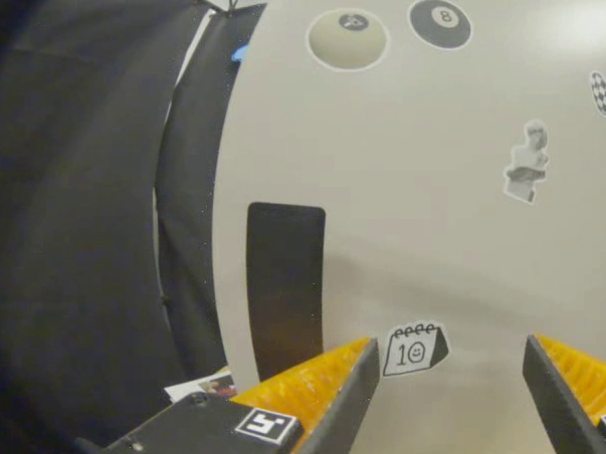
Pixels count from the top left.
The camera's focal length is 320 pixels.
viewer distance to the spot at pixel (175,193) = 99 cm
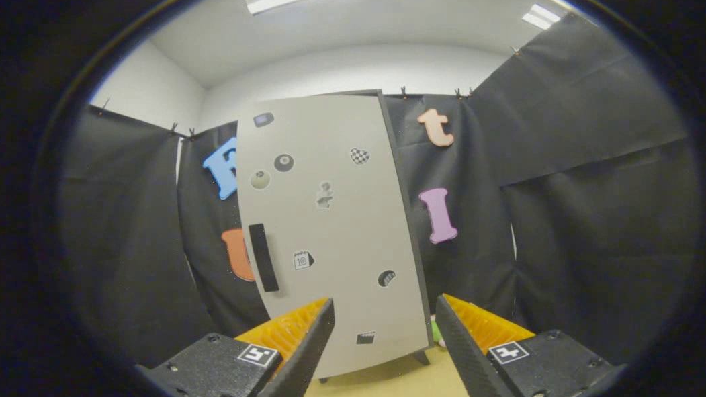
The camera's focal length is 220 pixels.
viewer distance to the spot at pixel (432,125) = 112 cm
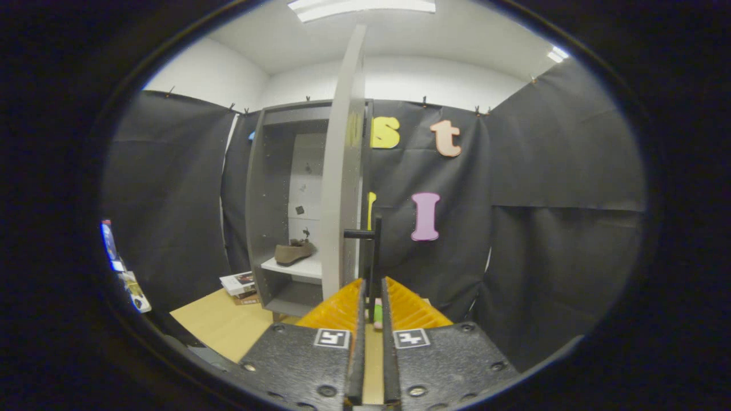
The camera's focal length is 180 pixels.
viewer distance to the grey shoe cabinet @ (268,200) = 62 cm
